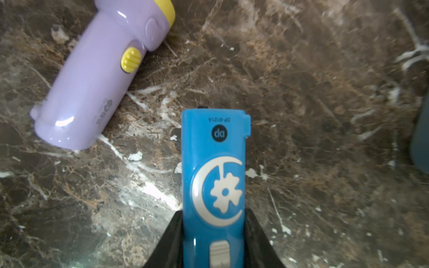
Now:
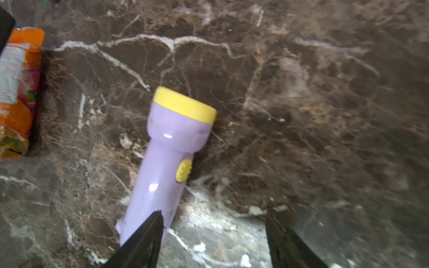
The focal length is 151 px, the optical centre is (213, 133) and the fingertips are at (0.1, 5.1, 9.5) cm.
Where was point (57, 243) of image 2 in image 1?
out of view
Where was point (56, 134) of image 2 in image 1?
out of view
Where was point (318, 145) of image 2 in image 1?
[255, 75]
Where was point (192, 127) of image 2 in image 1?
[147, 6]
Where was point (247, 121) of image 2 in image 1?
[203, 43]
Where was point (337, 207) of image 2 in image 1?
[259, 124]
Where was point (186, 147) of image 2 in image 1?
[137, 29]
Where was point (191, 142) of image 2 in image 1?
[144, 26]
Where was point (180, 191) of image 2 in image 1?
[122, 87]
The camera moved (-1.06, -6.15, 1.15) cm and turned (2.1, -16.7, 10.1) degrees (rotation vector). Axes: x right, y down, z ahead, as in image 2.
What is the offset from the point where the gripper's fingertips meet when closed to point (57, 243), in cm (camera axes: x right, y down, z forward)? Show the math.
Same point in image 1: out of view, so can't triangulate
Estimated depth ~ 17.9 cm
Right of the camera ~ -18.6 cm
Down from the camera ~ 12.3 cm
Offset = (right, down, depth) - fingertips = (-18.6, 12.3, 17.9) - (0.1, 5.1, 9.5) = (-18.7, 7.2, 8.4) cm
Between the fingers? no
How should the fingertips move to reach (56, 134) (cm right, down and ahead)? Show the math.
Same point in image 1: out of view, so can't triangulate
Estimated depth ~ 18.5 cm
Right of the camera ~ -19.4 cm
Down from the camera ~ 0.1 cm
Offset = (right, down, depth) - fingertips = (-19.4, 0.1, 18.5) - (0.1, 5.1, 9.5) = (-19.5, -5.0, 9.0) cm
Between the fingers? no
